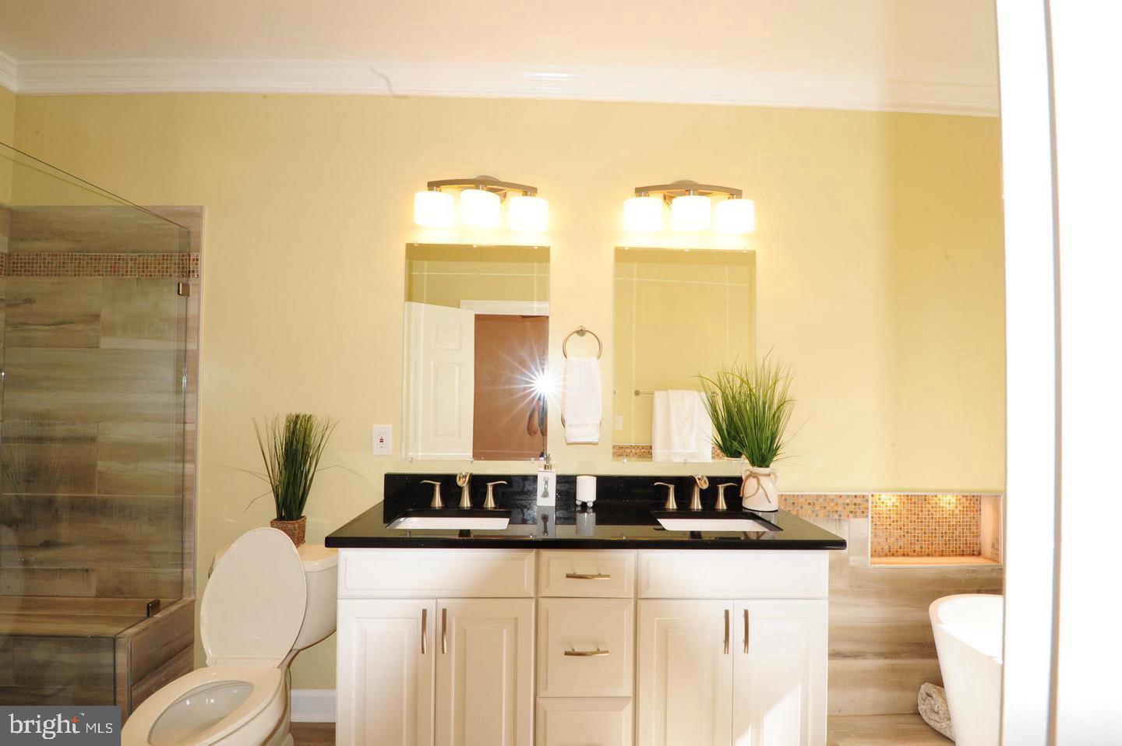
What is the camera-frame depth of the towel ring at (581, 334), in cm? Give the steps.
Opposite edges: (561, 344), (603, 344)
Physical size across the line of sight: about 17.2 cm
Size in pixels = 603 - 561 = 42 px
Focal length: about 470 px
Depth = focal length * physical size / size in pixels = 470 * 17.2 / 42 = 192.5 cm
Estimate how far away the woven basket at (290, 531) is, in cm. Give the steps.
Opposite edges: (269, 525), (306, 525)
Physical size across the line of sight: about 14.2 cm
Size in pixels = 306 - 269 = 37 px
Depth = focal length * physical size / size in pixels = 470 * 14.2 / 37 = 180.4 cm
